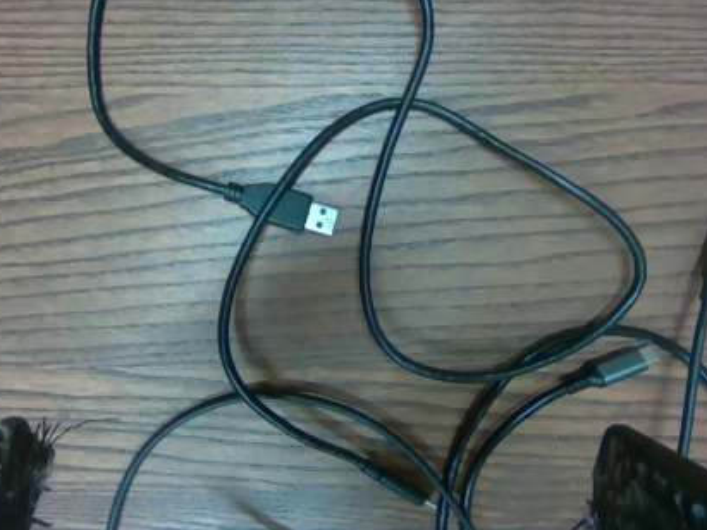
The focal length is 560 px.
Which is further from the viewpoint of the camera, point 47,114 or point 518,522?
point 518,522

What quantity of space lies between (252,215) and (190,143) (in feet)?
0.13

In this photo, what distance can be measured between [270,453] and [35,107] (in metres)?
0.18

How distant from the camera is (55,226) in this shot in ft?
0.77

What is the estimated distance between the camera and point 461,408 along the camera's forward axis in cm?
24.9

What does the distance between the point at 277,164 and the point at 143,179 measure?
0.06 m

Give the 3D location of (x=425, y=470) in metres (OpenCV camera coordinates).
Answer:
(0.031, 0.089, 0.246)

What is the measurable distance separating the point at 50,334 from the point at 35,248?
1.51 inches

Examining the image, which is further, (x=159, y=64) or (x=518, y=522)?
(x=518, y=522)

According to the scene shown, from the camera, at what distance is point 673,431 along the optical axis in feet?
0.83

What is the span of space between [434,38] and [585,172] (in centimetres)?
8.7

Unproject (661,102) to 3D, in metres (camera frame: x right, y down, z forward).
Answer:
(0.132, -0.070, 0.243)

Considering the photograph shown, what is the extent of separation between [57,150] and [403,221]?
152 mm

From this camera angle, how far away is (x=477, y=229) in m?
0.24

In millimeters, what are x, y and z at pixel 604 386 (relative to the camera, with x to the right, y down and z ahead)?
(107, 52, 244)

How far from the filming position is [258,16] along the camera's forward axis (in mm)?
232

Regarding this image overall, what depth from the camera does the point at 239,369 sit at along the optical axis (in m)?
0.24

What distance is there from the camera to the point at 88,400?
24.2 cm

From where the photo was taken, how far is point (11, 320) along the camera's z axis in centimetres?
23.8

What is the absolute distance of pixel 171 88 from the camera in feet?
0.76
